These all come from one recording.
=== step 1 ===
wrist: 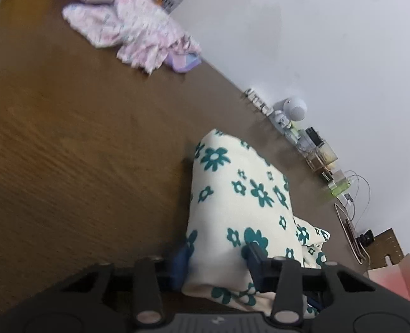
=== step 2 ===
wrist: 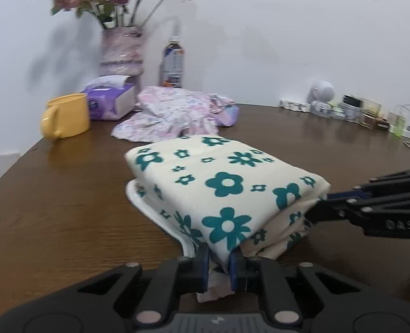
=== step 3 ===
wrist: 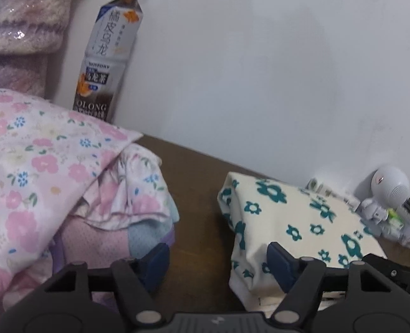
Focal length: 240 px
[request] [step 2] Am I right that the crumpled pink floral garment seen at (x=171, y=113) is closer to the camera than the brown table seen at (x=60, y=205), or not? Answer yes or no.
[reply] No
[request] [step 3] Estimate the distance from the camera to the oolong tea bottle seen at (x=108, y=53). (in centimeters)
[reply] From the lens, the oolong tea bottle seen at (x=108, y=53) is about 25.5 cm away.
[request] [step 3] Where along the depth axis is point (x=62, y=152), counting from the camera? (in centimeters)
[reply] Point (x=62, y=152) lies at roughly 14.3 cm from the camera.
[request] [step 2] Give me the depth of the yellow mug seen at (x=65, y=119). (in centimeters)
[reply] The yellow mug seen at (x=65, y=119) appears at a camera distance of 41.5 cm.
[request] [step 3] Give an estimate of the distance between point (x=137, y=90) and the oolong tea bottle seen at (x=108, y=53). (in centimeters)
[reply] The segment joining point (x=137, y=90) and the oolong tea bottle seen at (x=108, y=53) has a length of 9.6 cm.
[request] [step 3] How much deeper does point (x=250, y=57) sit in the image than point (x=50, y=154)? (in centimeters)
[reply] The difference in camera distance, point (x=250, y=57) minus point (x=50, y=154), is 18.5 cm.
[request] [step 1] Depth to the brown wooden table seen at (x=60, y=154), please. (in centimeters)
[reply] Looking through the camera, the brown wooden table seen at (x=60, y=154) is about 14.7 cm away.
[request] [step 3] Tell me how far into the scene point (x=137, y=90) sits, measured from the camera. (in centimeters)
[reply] In camera coordinates, point (x=137, y=90) has a depth of 34.7 cm.
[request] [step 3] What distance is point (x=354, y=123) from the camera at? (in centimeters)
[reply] The z-distance from the camera to point (x=354, y=123) is 35.3 cm.
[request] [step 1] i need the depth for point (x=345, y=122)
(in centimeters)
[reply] Judging by eye, point (x=345, y=122) is 81.7 cm from the camera.
